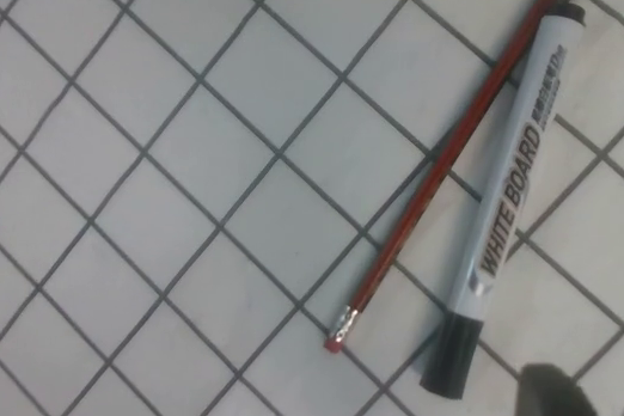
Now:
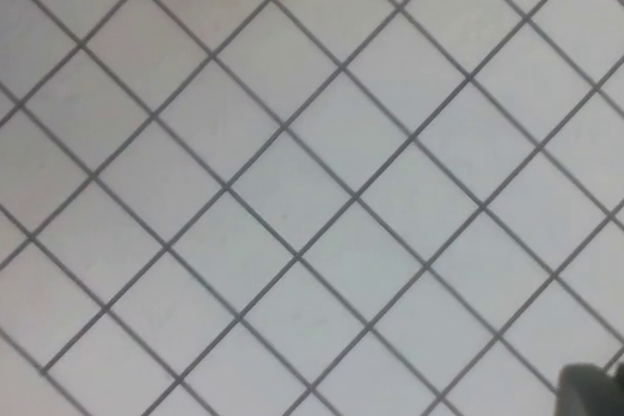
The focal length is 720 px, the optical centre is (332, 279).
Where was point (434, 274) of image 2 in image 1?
out of view
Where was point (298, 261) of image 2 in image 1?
out of view
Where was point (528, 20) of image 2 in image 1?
out of view
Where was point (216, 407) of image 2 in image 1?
out of view
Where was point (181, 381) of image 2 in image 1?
out of view
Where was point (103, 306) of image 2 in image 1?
out of view
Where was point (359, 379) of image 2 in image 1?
out of view
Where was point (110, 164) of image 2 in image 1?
out of view
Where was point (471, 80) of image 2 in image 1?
out of view
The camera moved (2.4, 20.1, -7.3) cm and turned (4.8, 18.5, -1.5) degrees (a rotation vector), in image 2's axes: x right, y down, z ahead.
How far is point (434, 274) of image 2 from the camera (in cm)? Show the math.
In image 1: out of view, so can't triangulate
Depth by eye ≈ 35.1 cm
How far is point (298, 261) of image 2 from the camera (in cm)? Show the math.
In image 1: out of view, so can't triangulate
Depth by eye ≈ 34.6 cm
